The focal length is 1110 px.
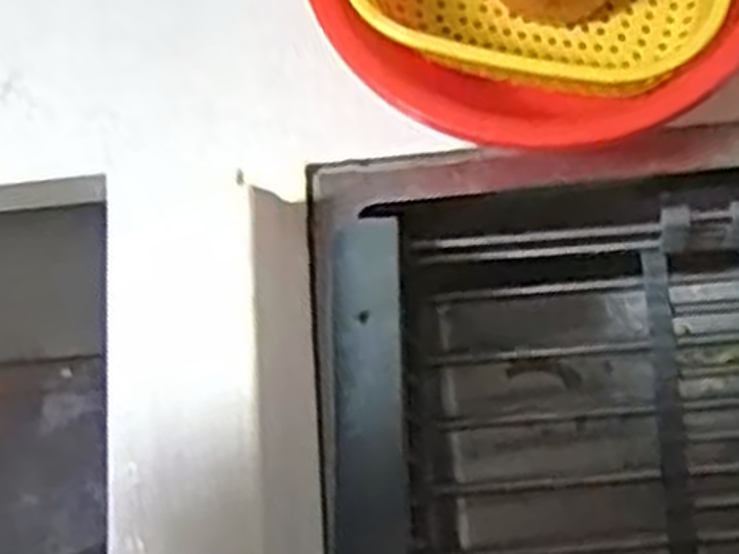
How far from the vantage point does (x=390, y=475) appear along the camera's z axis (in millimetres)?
546

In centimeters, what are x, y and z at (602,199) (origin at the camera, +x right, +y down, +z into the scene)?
(11.9, -4.0, 55.6)

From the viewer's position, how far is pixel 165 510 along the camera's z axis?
541 millimetres

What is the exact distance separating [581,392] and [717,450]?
6.07 inches

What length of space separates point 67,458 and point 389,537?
0.870 meters

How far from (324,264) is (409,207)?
0.166 feet

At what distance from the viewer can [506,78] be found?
0.533 metres

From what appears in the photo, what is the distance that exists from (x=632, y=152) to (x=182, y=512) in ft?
0.895

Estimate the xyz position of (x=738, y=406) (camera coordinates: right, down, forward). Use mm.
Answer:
(198, 71, 576)

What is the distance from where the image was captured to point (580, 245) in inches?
23.31

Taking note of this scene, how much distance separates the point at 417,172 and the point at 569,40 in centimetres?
10.2

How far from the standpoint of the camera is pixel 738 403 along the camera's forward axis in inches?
22.71

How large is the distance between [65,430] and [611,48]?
96.1cm

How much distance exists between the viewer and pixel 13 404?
1391 mm

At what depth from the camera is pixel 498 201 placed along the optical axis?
0.561 m

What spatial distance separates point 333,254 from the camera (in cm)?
55.6

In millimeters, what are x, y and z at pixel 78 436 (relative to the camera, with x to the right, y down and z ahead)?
(-316, 178, 1344)

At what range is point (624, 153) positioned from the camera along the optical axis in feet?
1.761
